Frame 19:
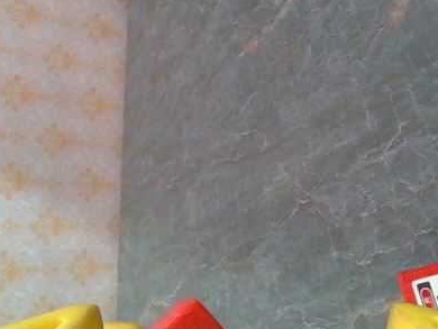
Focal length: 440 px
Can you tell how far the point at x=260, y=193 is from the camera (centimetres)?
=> 38.4
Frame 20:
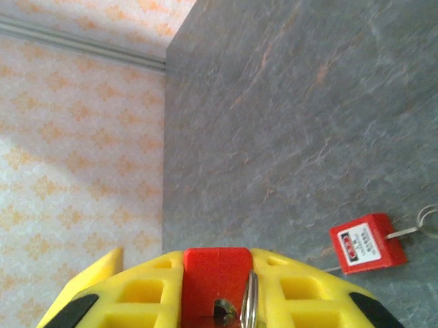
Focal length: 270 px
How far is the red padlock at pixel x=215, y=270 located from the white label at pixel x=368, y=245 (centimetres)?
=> 17.5
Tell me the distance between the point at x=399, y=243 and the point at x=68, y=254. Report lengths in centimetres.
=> 70.6
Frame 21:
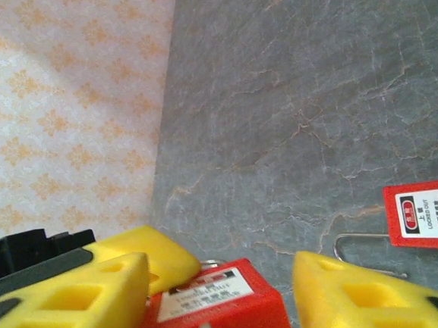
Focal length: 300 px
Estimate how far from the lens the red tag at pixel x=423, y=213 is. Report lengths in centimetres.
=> 17.4
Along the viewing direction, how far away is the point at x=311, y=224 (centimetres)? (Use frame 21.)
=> 27.4
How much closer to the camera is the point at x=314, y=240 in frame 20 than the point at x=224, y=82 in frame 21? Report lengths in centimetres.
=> 15.9
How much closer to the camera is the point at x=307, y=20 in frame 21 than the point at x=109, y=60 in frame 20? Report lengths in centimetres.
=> 50.3
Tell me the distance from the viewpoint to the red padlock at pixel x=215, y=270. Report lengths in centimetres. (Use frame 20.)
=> 7.8
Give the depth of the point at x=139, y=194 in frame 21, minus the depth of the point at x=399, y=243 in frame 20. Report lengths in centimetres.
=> 54.8
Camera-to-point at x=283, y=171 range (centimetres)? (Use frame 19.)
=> 35.7
